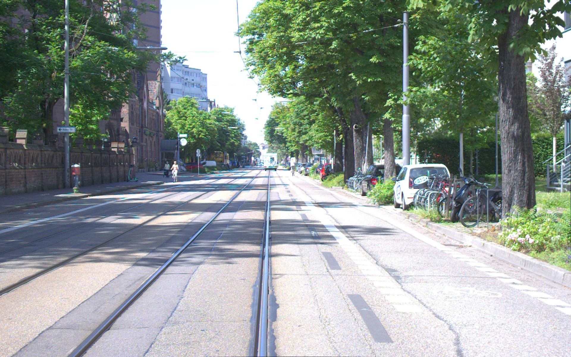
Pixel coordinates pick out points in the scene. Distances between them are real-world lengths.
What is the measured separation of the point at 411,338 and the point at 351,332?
0.58 meters

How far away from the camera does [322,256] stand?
16470mm

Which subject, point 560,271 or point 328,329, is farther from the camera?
point 560,271

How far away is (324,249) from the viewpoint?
708 inches

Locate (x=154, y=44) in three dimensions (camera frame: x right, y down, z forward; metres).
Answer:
(-8.03, -8.04, 63.19)

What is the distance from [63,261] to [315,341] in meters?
8.08

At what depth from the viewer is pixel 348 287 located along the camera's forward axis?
40.7ft

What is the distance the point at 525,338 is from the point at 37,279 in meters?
7.00

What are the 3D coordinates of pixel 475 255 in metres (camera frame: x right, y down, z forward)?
(3.34, 1.38, 17.69)

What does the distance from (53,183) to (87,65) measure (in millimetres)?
13085

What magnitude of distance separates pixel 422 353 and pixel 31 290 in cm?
570

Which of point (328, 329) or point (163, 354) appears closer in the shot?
point (163, 354)

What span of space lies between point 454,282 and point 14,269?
6.27 metres

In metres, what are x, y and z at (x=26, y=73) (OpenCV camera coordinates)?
(-11.91, -4.65, 47.26)

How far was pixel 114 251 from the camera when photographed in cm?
1732

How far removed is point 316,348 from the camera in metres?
8.35

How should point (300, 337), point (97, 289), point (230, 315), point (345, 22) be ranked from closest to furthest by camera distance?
1. point (300, 337)
2. point (230, 315)
3. point (97, 289)
4. point (345, 22)

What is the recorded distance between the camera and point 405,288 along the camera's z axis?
12.6 m

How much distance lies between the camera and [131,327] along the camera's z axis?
31.2 feet

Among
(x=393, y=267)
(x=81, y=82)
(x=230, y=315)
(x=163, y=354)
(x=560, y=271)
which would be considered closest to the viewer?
(x=163, y=354)

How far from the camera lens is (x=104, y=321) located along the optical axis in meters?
9.80

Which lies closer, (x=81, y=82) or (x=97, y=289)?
(x=97, y=289)

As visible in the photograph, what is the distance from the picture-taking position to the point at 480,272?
14.6m
